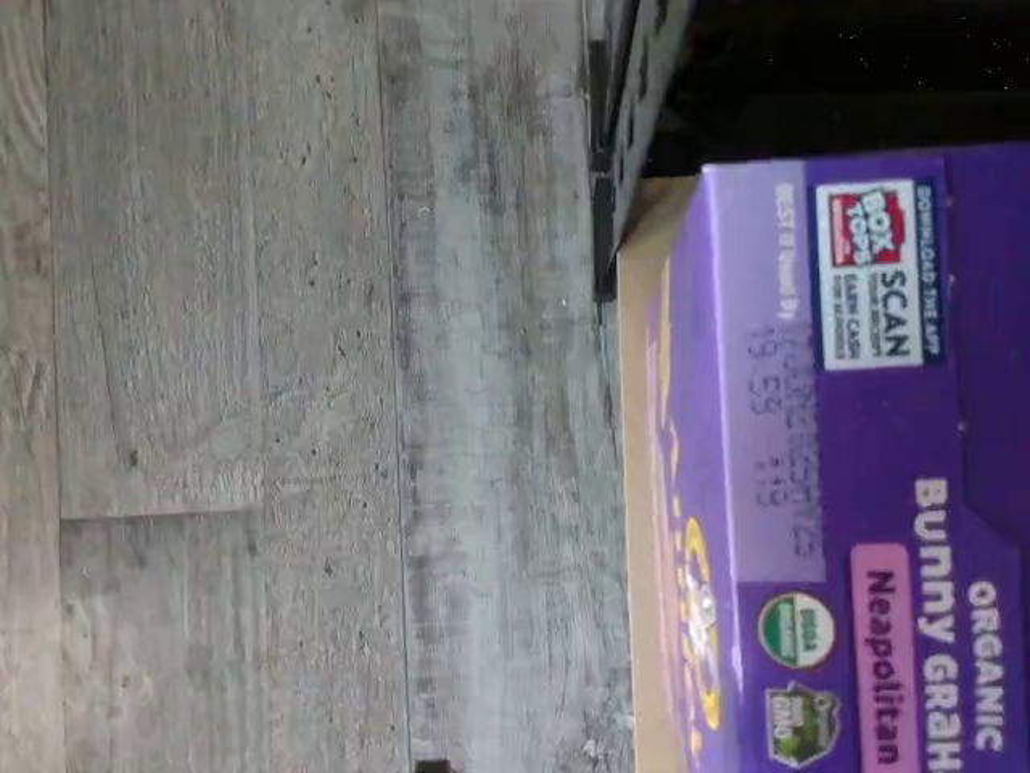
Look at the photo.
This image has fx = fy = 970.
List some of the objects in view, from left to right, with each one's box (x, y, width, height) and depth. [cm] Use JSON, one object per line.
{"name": "brown cardboard box", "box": [618, 179, 77, 594], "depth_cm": 33.1}
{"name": "purple cracker box", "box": [647, 145, 383, 628], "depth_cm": 12.9}

